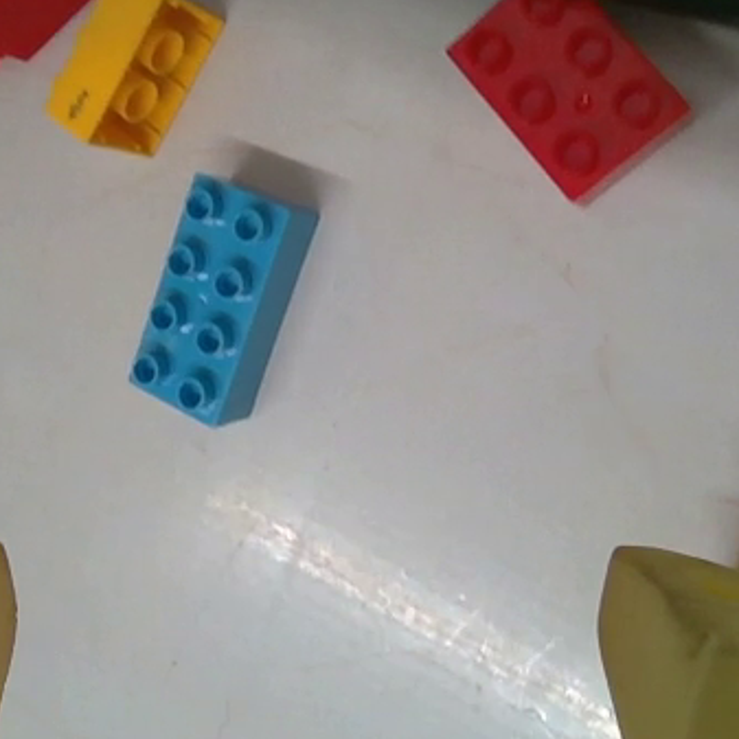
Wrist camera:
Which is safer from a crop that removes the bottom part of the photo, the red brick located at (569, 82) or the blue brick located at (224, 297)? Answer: The red brick
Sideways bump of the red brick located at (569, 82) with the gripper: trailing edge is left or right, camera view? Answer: Left
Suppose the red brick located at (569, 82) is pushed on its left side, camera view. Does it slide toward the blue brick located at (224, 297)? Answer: No
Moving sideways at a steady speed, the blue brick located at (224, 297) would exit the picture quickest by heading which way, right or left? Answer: Left
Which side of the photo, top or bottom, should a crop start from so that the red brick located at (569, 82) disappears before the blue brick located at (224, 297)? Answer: Top
